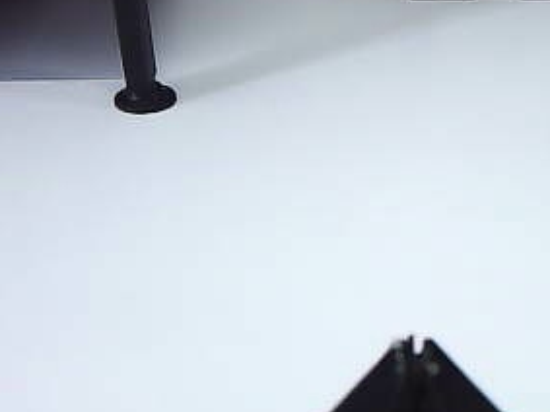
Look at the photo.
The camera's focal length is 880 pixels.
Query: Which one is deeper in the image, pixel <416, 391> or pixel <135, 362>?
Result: pixel <135, 362>
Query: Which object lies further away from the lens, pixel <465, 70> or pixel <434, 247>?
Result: pixel <465, 70>
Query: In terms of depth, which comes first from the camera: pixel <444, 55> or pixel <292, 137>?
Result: pixel <292, 137>
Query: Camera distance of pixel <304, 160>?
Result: about 39.4 centimetres
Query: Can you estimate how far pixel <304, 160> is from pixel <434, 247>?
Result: about 8.5 centimetres
